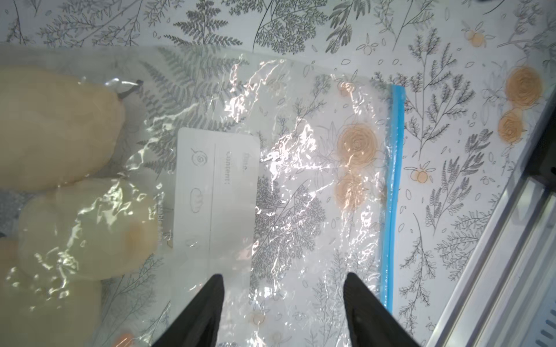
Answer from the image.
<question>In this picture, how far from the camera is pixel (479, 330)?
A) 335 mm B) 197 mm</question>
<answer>B)</answer>
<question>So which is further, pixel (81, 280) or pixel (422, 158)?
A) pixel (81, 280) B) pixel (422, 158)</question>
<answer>B)</answer>
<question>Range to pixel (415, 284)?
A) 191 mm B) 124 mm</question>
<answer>A)</answer>
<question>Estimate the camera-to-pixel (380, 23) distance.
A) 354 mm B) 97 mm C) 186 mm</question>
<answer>C)</answer>
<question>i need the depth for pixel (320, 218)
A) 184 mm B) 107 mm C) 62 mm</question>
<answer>A)</answer>
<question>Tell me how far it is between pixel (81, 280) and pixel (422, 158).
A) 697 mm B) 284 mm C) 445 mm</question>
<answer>B)</answer>
